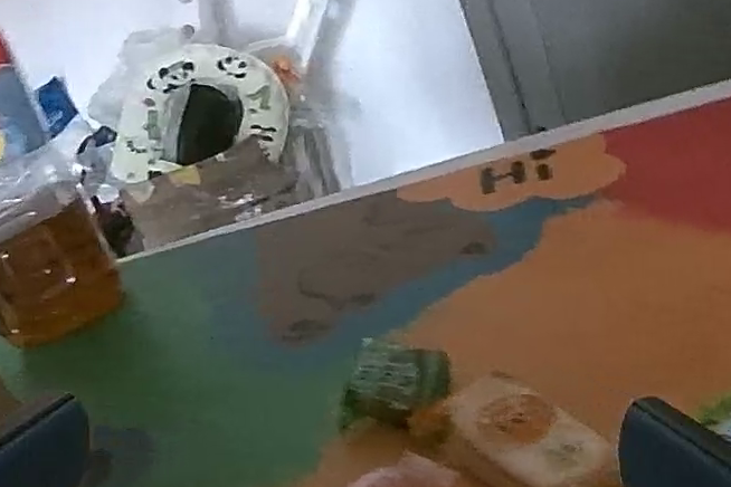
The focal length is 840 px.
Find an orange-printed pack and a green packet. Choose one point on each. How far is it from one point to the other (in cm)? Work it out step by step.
Orange-printed pack: pixel (533, 443), depth ≈ 30.3 cm
Green packet: pixel (394, 376), depth ≈ 36.3 cm
Gap across the image ≈ 5.3 cm
Depth gap = 36.3 - 30.3 = 6.0 cm
Straight-line distance = √(gap across the image² + depth gap²) = √(5.3² + 6.0²) = 8.0 cm
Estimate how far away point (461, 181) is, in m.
0.586
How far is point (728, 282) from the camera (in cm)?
37.7
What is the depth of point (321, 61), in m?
2.049
